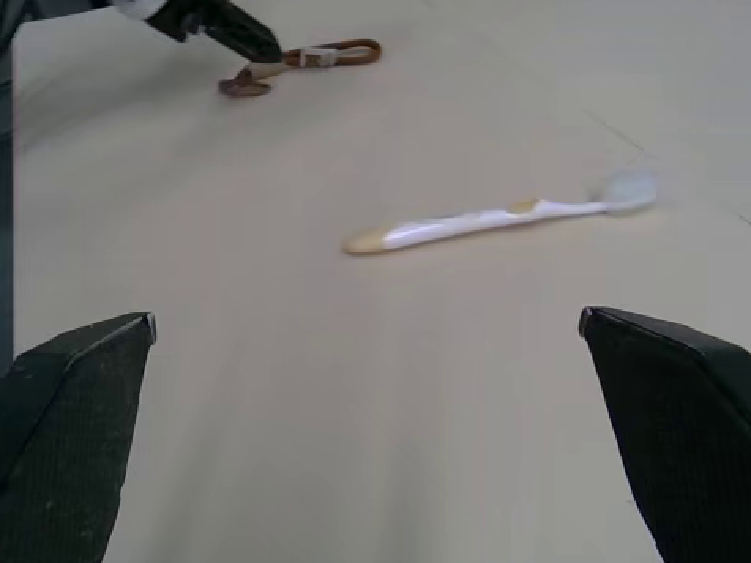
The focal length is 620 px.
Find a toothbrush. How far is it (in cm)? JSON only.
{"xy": [628, 191], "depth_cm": 35.4}
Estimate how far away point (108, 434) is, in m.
0.082
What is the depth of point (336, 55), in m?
0.507
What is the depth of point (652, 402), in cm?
8.1
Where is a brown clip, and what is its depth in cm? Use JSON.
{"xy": [362, 49], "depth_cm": 51.8}
